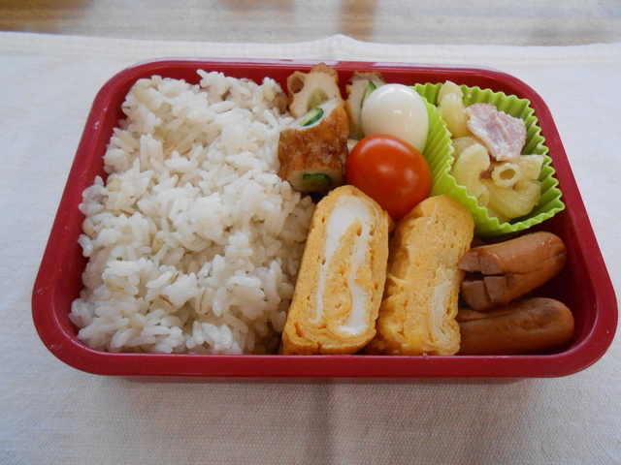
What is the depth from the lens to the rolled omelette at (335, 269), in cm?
16.7
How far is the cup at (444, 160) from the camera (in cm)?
18.8
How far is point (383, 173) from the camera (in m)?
0.161
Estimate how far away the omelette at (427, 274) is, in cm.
16.8
